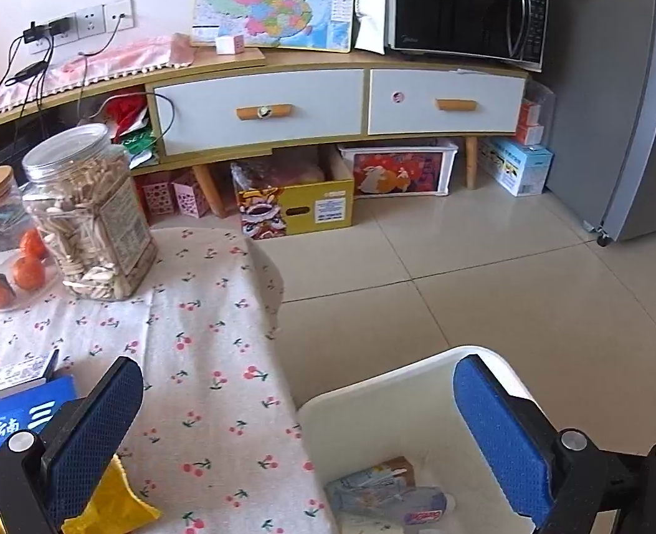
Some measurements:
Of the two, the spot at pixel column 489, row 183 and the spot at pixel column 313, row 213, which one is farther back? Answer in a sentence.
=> When the spot at pixel column 489, row 183 and the spot at pixel column 313, row 213 are compared by camera distance, the farther is the spot at pixel column 489, row 183.
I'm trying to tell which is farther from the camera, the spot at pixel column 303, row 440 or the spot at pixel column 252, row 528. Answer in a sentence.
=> Of the spot at pixel column 303, row 440 and the spot at pixel column 252, row 528, the more distant from the viewpoint is the spot at pixel column 303, row 440.
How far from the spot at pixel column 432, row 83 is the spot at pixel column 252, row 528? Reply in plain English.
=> Straight-line distance, the spot at pixel column 252, row 528 to the spot at pixel column 432, row 83: 93 cm.
